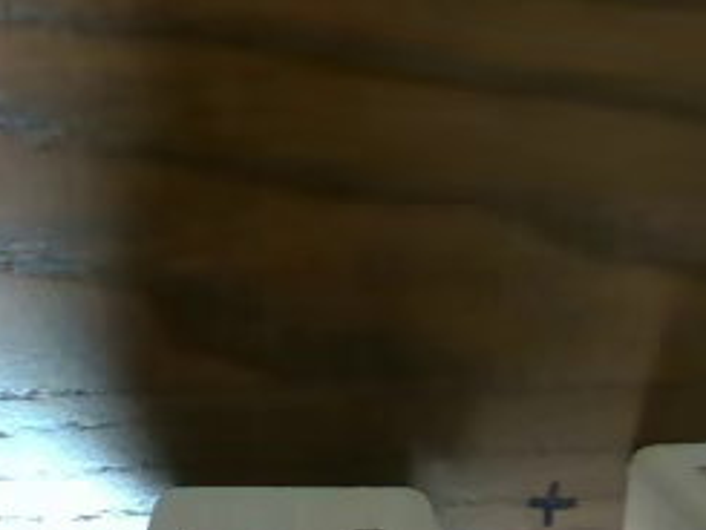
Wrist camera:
Question: Where along the depth axis is the spot at pixel <537, 269>, counting from the camera? Give it in mm. No need to be exact. Leave out the unit.
Answer: 113

Question: depth from camera for the spot at pixel <33, 116>
Give it in mm. No need to be exact. Leave out the unit.
Answer: 103

Question: At what distance from the camera does the spot at pixel <206, 413> appear? Give it in mm. No need to be exact. Leave out the unit.
Answer: 112

Question: From the camera, how far is the spot at pixel <548, 156>? Give it in mm. No need to be exact. Leave out the unit.
Answer: 111

Question: I want to know how far the spot at pixel <701, 416> is from the camera. Give it in mm. No need to be exact. Leave out the unit.
Answer: 119

Question: Please tell me the depth of the spot at pixel <497, 298> as seen from the camera. Give it in mm. No need to be exact. Leave out the unit.
Answer: 113

Question: What is the depth value of the spot at pixel <675, 473>? Give it in mm. No need to be exact. Leave out the unit.
Answer: 111

